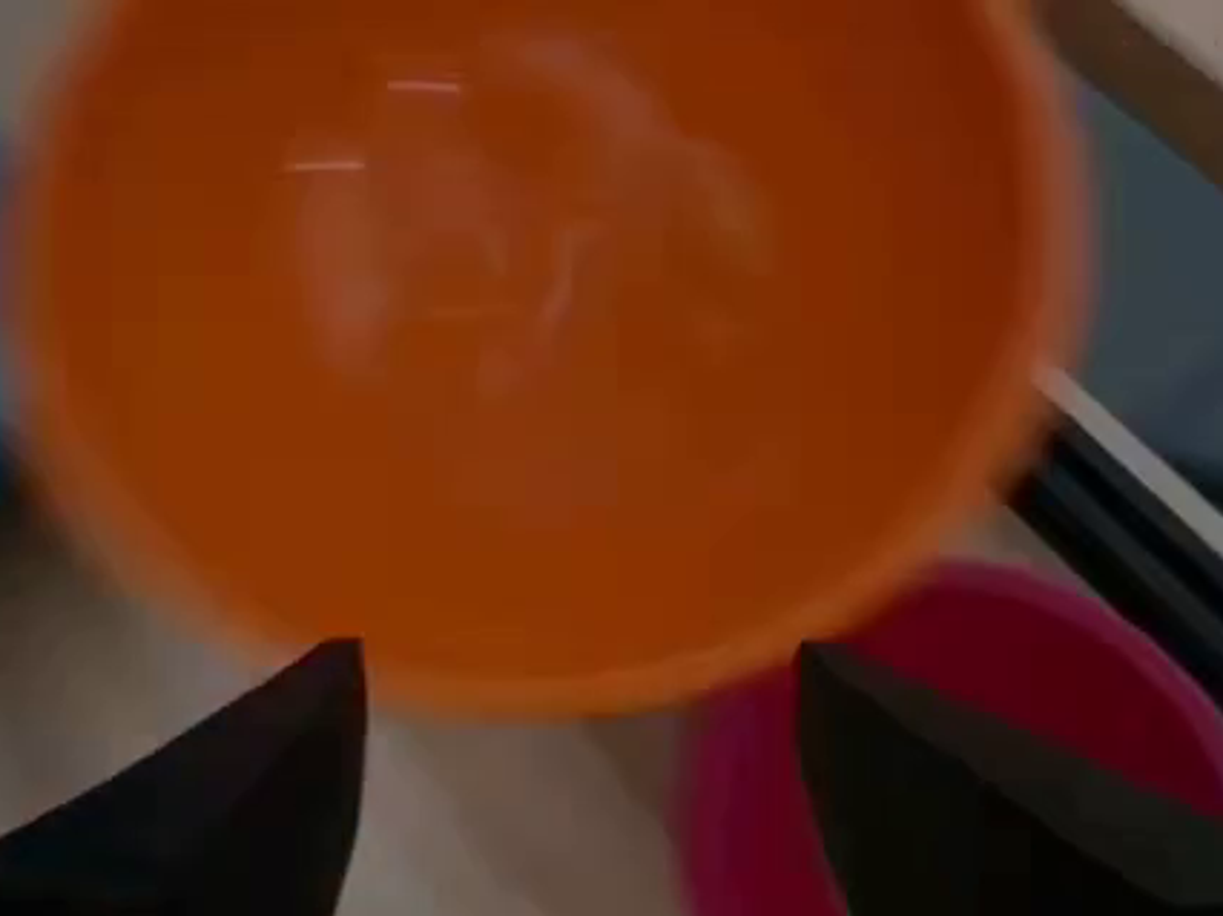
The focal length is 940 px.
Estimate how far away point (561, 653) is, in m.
0.187
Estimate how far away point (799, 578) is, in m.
0.184
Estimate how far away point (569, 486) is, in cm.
23.9
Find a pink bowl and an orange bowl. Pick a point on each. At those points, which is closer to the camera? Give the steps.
Pink bowl: pixel (1055, 690), depth: about 21.4 cm
Orange bowl: pixel (523, 317), depth: about 25.6 cm
Depths: 21.4 < 25.6
Answer: pink bowl
